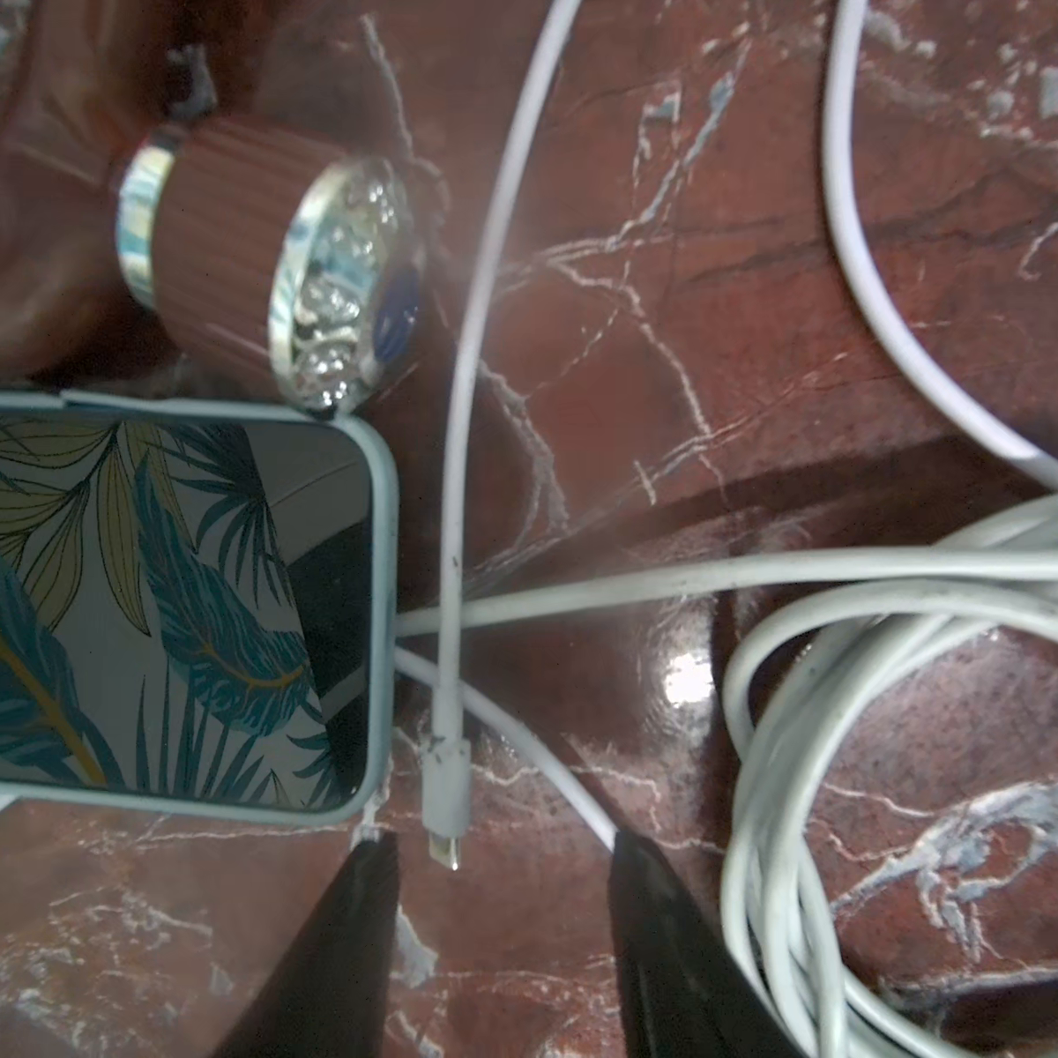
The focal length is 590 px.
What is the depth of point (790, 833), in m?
0.103
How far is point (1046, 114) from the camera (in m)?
0.100
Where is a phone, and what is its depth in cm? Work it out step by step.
Location: (70, 597)
Endpoints: (8, 791), (36, 393)
Size in the image = √((36 − 8)² + (791 − 393)²) = 399 px
Actual size ≈ 7.3 cm
Depth = focal length × actual size ÷ size in the image = 590 × 7.3 ÷ 399 = 10.8 cm
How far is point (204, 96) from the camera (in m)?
0.109
